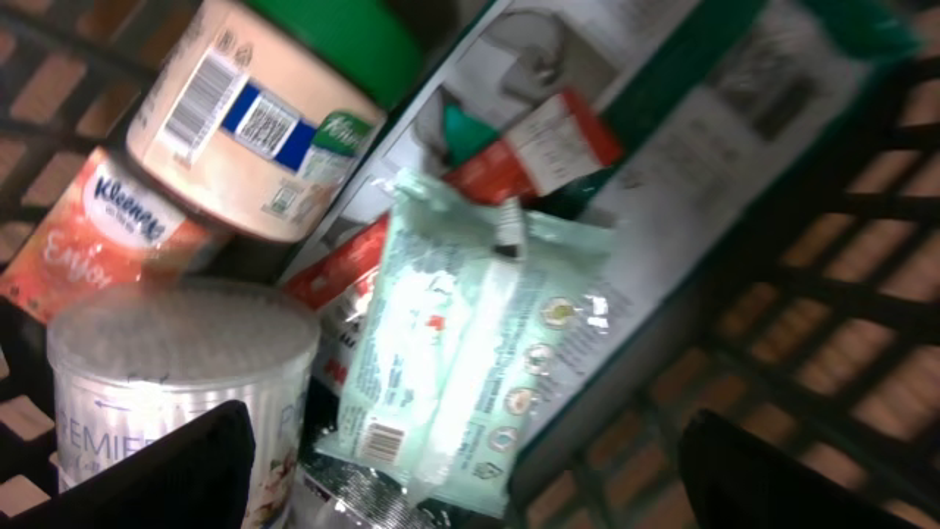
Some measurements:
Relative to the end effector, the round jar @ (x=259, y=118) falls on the left.
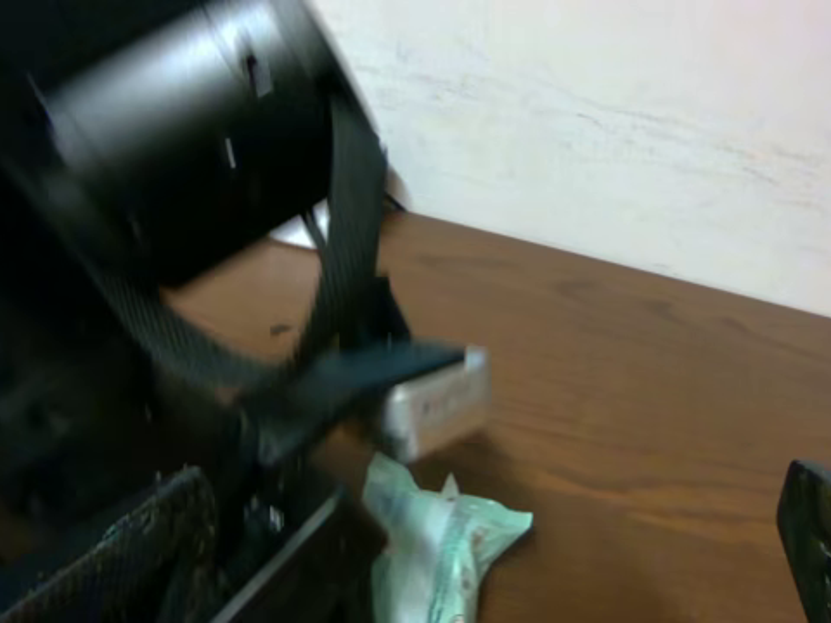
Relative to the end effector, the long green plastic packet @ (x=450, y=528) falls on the left.
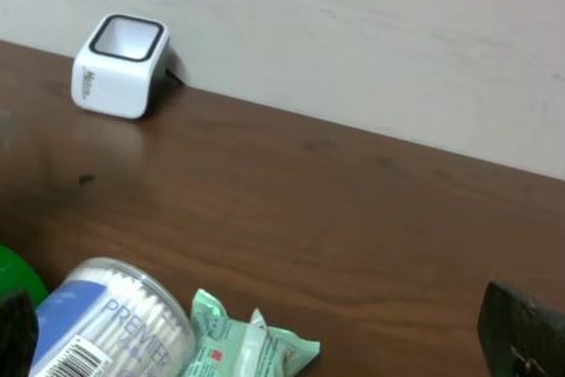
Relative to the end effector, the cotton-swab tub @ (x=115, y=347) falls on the left.
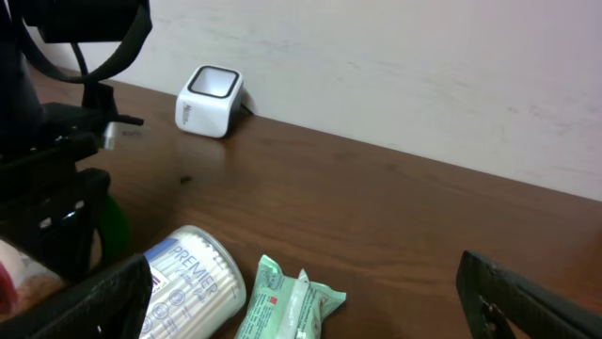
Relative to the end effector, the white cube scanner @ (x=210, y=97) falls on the left.
